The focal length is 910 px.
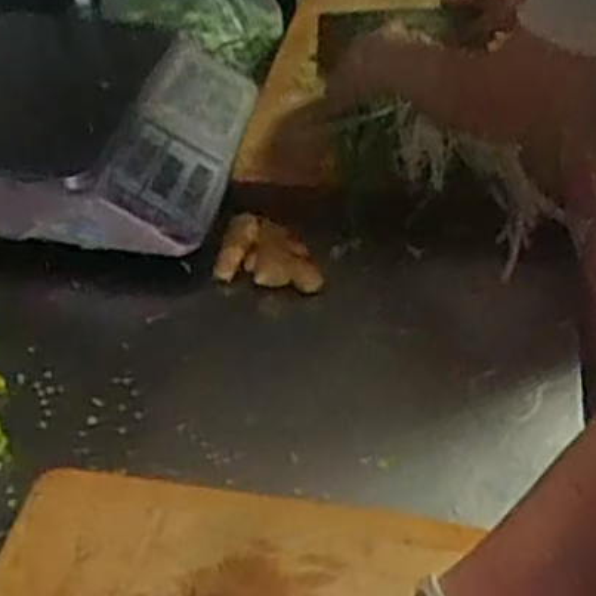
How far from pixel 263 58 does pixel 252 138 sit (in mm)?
231

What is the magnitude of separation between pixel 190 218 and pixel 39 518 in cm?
36.4

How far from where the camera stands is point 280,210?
0.920 meters

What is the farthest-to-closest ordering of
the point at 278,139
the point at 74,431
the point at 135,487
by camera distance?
1. the point at 278,139
2. the point at 74,431
3. the point at 135,487

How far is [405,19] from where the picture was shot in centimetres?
99.8

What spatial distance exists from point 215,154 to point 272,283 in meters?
0.183

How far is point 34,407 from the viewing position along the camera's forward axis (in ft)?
2.469

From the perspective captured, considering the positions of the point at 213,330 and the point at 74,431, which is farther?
the point at 213,330

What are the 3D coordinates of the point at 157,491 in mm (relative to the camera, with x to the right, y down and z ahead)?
(-101, 139, 651)

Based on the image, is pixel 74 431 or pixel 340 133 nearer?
pixel 74 431

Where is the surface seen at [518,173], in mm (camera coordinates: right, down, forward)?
(212, -120, 894)

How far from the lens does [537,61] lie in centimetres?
84.6

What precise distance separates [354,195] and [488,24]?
0.981 ft

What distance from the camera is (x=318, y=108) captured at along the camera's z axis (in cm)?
99.6

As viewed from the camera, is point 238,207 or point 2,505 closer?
point 2,505

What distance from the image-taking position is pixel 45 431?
0.743m

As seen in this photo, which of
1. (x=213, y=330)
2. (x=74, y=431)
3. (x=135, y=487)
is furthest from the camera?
(x=213, y=330)

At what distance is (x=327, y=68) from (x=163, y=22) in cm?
26.8

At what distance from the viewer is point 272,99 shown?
1045 millimetres

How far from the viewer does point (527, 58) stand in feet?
2.761

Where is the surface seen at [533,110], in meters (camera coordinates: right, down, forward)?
(0.218, -0.175, 0.863)

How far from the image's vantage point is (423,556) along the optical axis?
1.976 ft

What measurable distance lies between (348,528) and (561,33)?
1.285 feet
